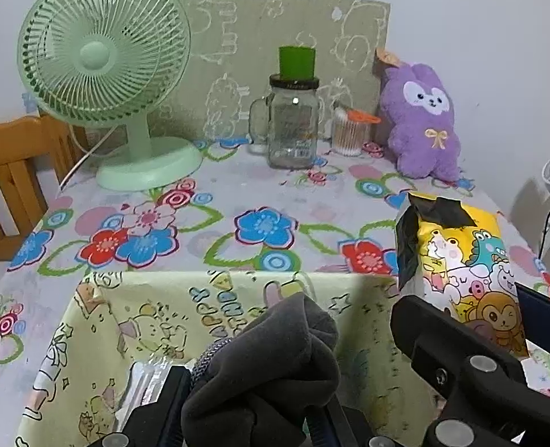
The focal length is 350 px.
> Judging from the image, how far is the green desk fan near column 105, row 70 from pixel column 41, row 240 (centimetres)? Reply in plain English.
The real-world distance between the green desk fan near column 105, row 70 and pixel column 41, row 240 is approximately 23.0 cm.
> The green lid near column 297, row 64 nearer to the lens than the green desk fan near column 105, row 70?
Nope
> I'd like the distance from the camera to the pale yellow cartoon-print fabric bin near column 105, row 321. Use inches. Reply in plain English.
From the lens, the pale yellow cartoon-print fabric bin near column 105, row 321 is about 7.8 in away.
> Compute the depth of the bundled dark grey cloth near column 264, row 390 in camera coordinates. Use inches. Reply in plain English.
From the viewpoint of this photo, the bundled dark grey cloth near column 264, row 390 is 3.3 in away.
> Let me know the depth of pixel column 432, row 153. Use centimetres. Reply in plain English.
In camera coordinates, pixel column 432, row 153 has a depth of 52.7 cm.
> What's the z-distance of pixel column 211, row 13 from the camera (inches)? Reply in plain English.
The camera sees pixel column 211, row 13 at a depth of 20.3 in.
